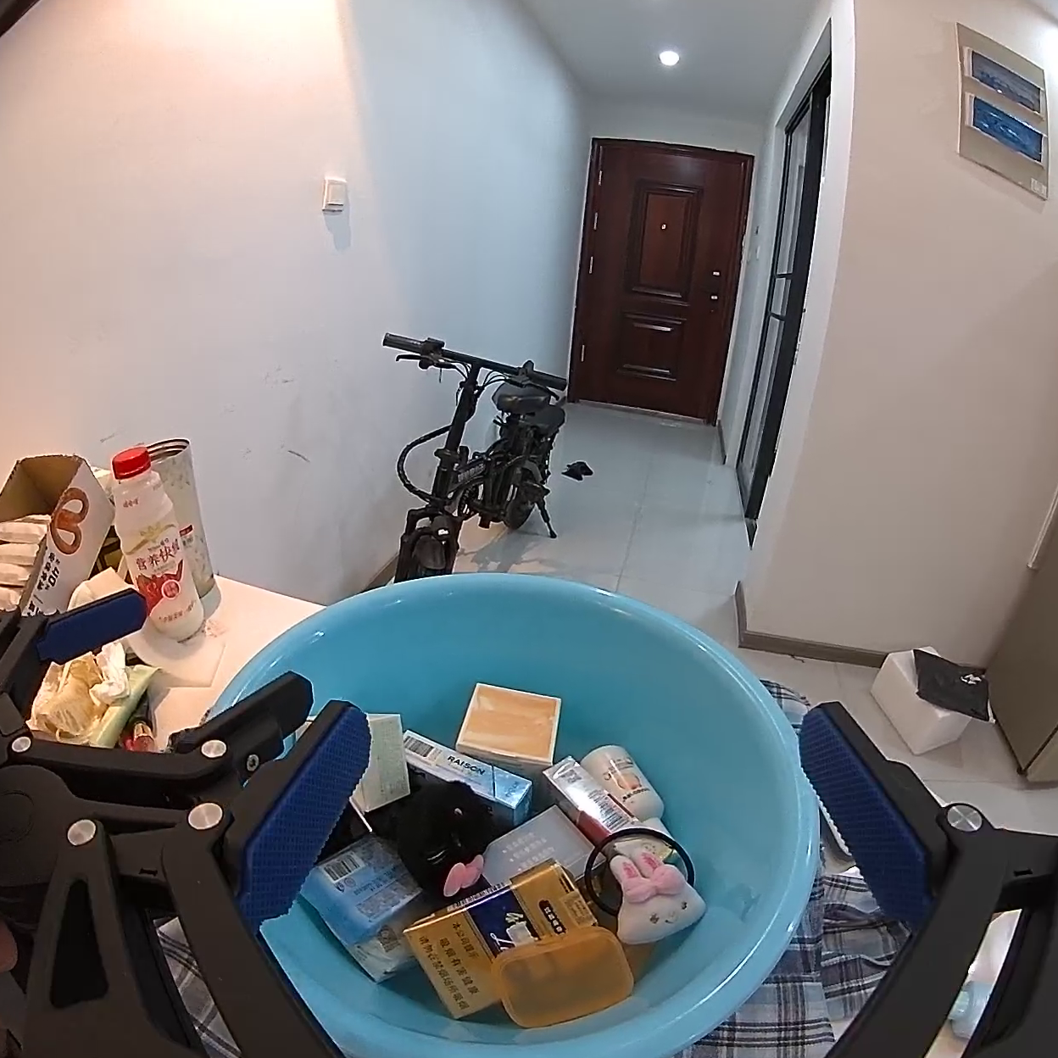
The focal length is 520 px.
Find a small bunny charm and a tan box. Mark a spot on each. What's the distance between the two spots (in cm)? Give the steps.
Small bunny charm: at (657, 899), depth ≈ 20.4 cm
Tan box: at (508, 722), depth ≈ 30.6 cm
Offset in the image plane ≈ 10.0 cm
Depth offset = 30.6 - 20.4 = 10.2 cm
Straight-line distance = √(offset in the image plane² + depth offset²) = √(10.0² + 10.2²) = 14.3 cm
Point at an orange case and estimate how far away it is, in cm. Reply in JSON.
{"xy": [563, 975], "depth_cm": 17.4}
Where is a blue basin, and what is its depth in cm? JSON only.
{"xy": [695, 661], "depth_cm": 30.2}
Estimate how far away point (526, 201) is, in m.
2.174
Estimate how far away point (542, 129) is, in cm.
205.1
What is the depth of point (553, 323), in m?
3.156
